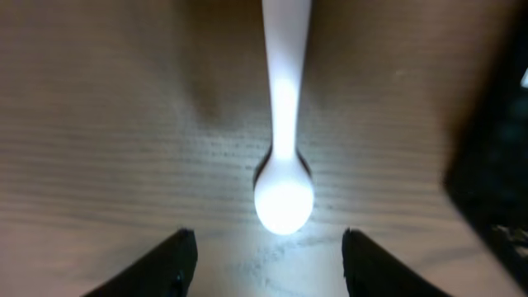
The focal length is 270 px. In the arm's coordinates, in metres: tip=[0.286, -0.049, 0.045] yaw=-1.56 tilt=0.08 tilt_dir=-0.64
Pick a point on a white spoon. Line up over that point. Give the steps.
White spoon: at (283, 185)
Going straight down, the gripper lands at: (259, 173)
Error right in the image ≈ 0.012 m
Error up in the image ≈ -0.005 m
Image right, in the arm's axes = (cos(yaw), sin(yaw)) = (cos(-1.56), sin(-1.56)) = (0.011, -1.000)
Image up, in the arm's axes = (-sin(yaw), cos(yaw)) = (1.000, 0.011)
Move = error right * image right + error up * image up = 0.012 * (0.011, -1.000) + (-0.005) * (1.000, 0.011) = (-0.005, -0.012) m
Goal = tip + move = (0.286, -0.049) + (-0.005, -0.012) = (0.281, -0.061) m
Distance to move = sqrt((-0.005)^2 + (-0.012)^2) = 0.013 m
Lined up before the move (within 0.02 m)? 0.013 < 0.02, so yes
